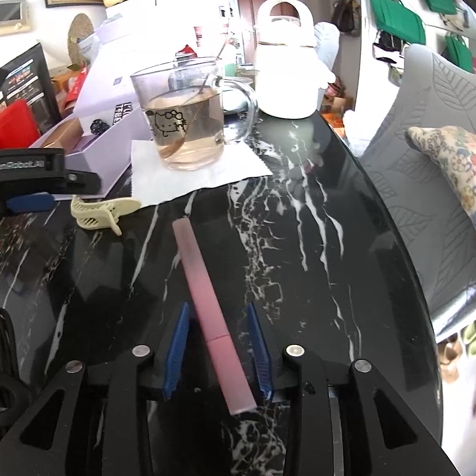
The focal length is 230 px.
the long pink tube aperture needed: 14 mm
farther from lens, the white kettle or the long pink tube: The white kettle
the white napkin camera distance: 218 mm
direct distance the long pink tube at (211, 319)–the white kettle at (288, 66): 312 mm
